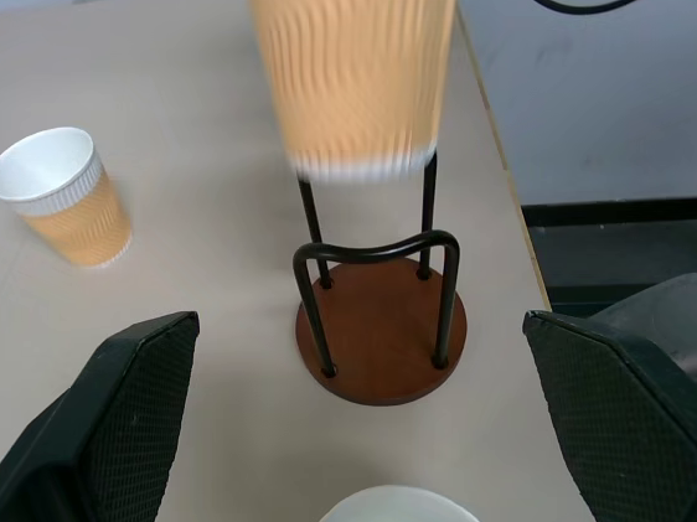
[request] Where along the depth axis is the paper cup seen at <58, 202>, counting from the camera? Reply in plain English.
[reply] Seen from the camera, the paper cup seen at <58, 202> lies at a depth of 317 millimetres.
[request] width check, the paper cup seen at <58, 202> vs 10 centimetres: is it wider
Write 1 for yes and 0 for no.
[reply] 0
